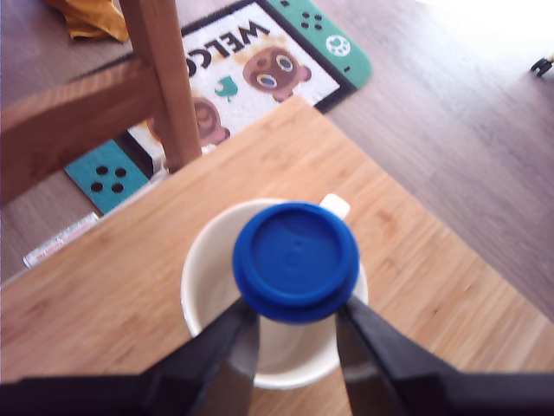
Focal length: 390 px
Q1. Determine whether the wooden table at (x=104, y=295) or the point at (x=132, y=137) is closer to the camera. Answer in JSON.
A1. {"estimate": "wooden table at (x=104, y=295)"}

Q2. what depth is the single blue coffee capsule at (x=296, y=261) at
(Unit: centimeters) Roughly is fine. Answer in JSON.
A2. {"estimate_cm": 10}

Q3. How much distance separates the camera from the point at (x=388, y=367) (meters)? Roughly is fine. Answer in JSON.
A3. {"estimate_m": 0.08}

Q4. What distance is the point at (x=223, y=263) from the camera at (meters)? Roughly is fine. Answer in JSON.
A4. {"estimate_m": 0.21}

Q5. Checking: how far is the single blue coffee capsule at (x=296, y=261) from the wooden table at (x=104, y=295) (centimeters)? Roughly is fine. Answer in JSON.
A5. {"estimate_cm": 17}

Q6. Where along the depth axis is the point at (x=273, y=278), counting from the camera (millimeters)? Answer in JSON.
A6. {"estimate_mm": 99}

